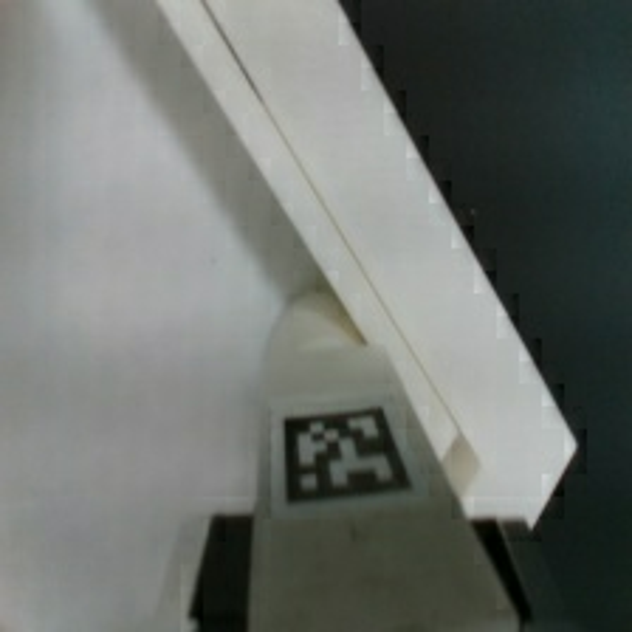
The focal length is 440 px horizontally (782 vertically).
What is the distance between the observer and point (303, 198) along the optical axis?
0.105 metres

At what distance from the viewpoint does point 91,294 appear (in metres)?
0.130

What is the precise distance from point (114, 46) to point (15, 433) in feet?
0.239

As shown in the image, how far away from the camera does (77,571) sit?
144 millimetres

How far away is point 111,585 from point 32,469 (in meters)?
0.032

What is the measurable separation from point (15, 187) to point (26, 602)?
76 millimetres

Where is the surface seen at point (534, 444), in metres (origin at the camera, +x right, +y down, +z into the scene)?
(0.057, 0.020, 0.118)

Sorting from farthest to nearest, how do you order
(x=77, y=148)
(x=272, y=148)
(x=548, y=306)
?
(x=548, y=306) → (x=77, y=148) → (x=272, y=148)

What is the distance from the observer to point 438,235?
10.7 cm

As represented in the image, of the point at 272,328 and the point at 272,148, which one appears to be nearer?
the point at 272,148

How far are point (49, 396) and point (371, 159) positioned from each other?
0.104 meters

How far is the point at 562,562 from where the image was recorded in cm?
16.0

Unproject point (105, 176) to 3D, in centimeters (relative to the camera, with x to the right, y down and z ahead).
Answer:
(-6.0, -2.1, 12.5)

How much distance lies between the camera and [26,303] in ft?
0.424

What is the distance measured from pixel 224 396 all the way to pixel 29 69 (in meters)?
0.073

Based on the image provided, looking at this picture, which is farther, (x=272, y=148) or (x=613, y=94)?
(x=613, y=94)

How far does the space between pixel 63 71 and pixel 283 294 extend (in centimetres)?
6.8

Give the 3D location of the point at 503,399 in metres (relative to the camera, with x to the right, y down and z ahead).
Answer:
(0.047, 0.013, 0.116)

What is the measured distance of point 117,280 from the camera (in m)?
0.130

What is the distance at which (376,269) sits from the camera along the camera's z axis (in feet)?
0.355

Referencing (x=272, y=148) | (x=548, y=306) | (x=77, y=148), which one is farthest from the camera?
(x=548, y=306)

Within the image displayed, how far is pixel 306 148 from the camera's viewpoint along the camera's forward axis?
103 millimetres
